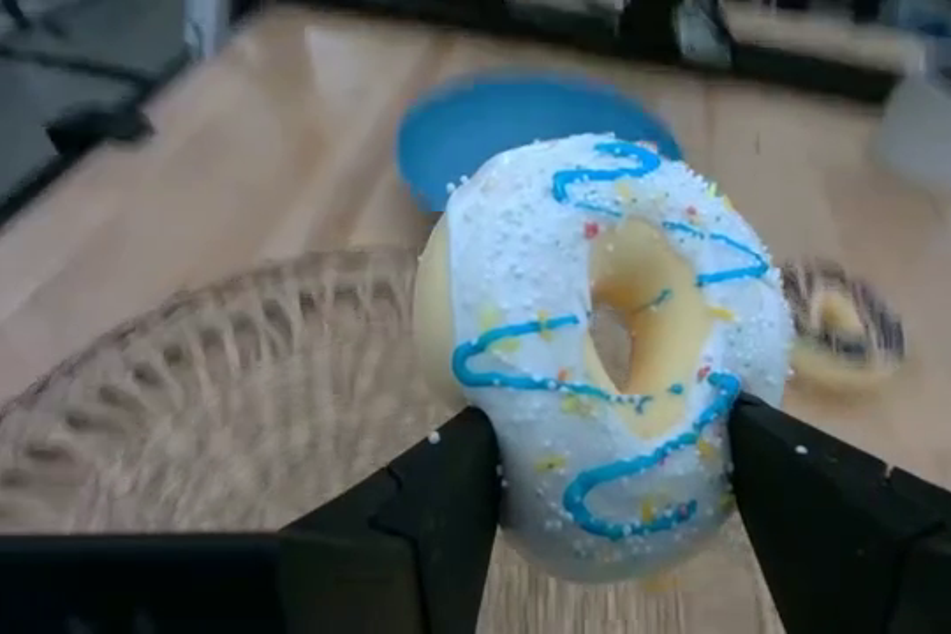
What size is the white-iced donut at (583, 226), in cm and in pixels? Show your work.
True size: about 7.5 cm
Edge pixels: (512, 149), (709, 534)
Size in pixels = sqrt((709 - 512)^2 + (534 - 149)^2) = 432 px
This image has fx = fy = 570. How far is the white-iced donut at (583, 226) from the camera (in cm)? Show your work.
Distance = focal length * true size / size in pixels = 570 * 7.5 / 432 = 9.9 cm
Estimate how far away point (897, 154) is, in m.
0.462
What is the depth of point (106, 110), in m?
0.382
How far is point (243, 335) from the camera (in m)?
0.285
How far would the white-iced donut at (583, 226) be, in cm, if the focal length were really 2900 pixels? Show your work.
Distance = focal length * true size / size in pixels = 2900 * 7.5 / 432 = 50.3 cm
